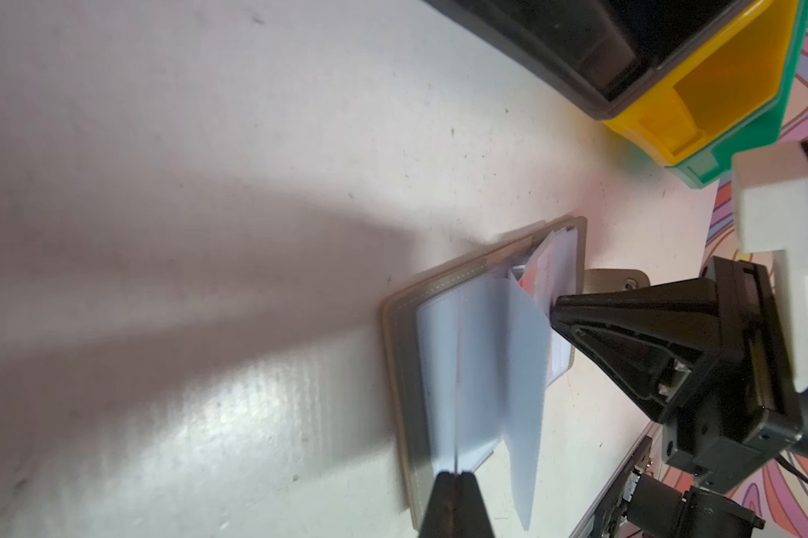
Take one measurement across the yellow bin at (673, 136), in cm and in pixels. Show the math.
True size ≈ 11.6 cm
Edges: (646, 152), (797, 6)
Size in pixels = √((797 − 646)² + (152 − 6)²) = 210 px
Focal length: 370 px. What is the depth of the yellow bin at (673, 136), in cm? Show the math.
Distance from the camera = focal length × true size / size in pixels = 370 × 11.6 / 210 = 20.4 cm
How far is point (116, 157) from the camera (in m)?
0.07
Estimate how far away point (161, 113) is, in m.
0.08
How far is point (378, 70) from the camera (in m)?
0.11
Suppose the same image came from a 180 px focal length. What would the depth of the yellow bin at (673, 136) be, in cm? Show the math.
Distance from the camera = focal length × true size / size in pixels = 180 × 11.6 / 210 = 9.9 cm
